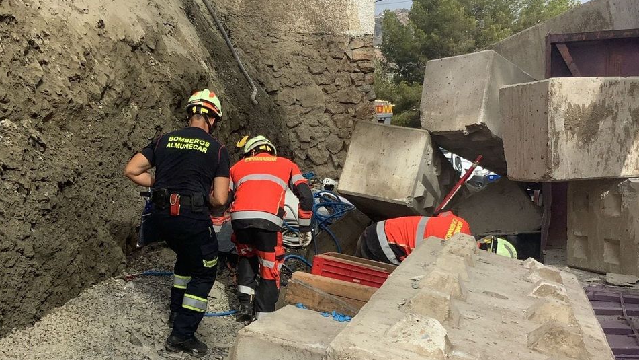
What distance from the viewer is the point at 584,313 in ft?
6.86

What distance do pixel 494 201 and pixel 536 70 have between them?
2.52 m

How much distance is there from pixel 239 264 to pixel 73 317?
1366 mm

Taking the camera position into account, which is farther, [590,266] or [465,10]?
[465,10]

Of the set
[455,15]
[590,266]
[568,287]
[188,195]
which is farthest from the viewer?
[455,15]

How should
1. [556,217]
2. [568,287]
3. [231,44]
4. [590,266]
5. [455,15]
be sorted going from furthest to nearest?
[455,15] → [231,44] → [556,217] → [590,266] → [568,287]

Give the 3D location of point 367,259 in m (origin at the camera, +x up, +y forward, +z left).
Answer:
(-0.66, 4.82, -0.41)

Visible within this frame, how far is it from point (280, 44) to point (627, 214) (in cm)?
533

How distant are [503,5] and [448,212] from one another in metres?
24.0

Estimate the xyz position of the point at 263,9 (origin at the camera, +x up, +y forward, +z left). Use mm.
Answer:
(2438, 8235, 796)

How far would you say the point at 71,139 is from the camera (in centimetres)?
404

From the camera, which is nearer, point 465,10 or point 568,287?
point 568,287

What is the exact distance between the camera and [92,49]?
14.5ft

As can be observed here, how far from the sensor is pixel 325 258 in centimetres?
430

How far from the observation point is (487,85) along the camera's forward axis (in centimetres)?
536

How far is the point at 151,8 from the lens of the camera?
18.8 feet

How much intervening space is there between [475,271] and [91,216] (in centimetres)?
293

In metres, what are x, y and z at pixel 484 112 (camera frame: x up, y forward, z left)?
(0.63, 5.35, -1.53)

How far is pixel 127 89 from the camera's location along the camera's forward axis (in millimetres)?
4737

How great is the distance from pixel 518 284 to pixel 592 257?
2.85m

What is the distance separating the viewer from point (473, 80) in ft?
18.0

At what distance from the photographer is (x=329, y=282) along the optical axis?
3.15 metres

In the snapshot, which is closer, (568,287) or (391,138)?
(568,287)
